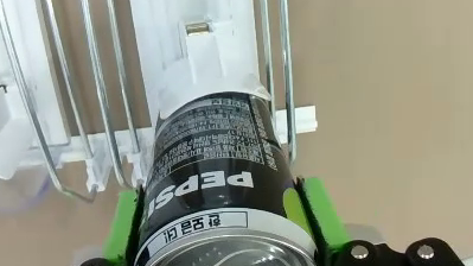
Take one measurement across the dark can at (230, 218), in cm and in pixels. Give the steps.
Real size ≈ 4.6 cm
Opposite edges: (140, 228), (302, 211)
Size in the image = sqrt((302 - 140)^2 + (228 - 211)^2) = 163 px
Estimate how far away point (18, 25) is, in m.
0.220
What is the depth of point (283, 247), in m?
0.103
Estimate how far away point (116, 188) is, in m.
0.266
